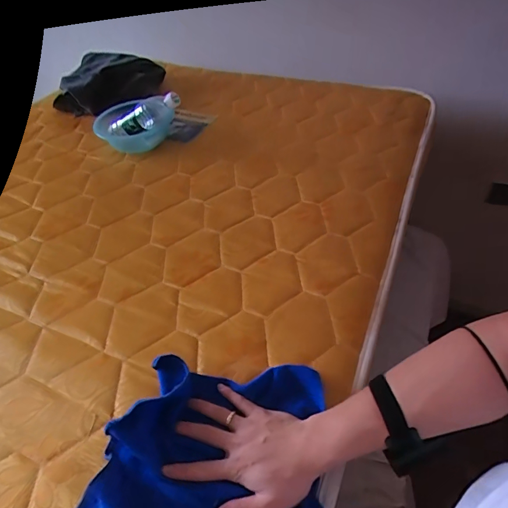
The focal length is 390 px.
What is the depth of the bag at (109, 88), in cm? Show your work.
Edges: (60, 81), (161, 84)
Real size ≈ 29.9 cm
Size in pixels = √((161 - 60)² + (84 - 81)²) = 101 px
Distance from the camera = focal length · real size / size in pixels = 390 · 29.9 / 101 = 115.5 cm
